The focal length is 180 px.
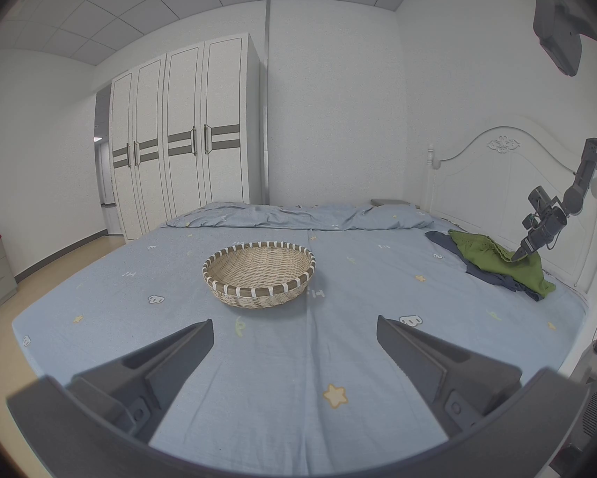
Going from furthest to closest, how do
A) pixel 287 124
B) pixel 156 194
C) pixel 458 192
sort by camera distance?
pixel 287 124 > pixel 156 194 > pixel 458 192

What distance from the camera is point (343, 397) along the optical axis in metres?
0.204

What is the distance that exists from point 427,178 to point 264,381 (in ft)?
5.807

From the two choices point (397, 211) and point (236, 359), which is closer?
point (236, 359)

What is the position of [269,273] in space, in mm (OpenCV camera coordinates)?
(-85, 101, 520)

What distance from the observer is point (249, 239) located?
777mm

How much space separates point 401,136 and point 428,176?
71.4 cm

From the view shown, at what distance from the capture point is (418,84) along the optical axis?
47.89 inches

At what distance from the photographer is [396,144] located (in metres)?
1.714

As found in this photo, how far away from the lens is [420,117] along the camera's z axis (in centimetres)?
133.3

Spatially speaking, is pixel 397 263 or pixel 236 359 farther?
pixel 397 263

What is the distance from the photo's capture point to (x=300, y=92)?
1.538 m

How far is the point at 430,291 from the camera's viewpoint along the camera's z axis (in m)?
0.416

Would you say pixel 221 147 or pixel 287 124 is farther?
pixel 287 124

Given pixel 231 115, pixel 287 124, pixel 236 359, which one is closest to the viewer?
pixel 236 359

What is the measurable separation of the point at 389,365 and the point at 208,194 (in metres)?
1.586

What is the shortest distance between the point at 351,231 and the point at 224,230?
64.8 centimetres

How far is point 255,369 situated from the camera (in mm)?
245

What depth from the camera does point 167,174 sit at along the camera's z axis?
1325mm

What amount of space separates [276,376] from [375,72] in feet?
8.148

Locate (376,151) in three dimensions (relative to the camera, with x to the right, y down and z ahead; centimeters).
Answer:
(85.1, -94.4, 174.6)

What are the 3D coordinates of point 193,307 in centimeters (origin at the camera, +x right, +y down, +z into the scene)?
(-24.1, 16.0, 37.0)

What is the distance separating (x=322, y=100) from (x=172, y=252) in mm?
1907
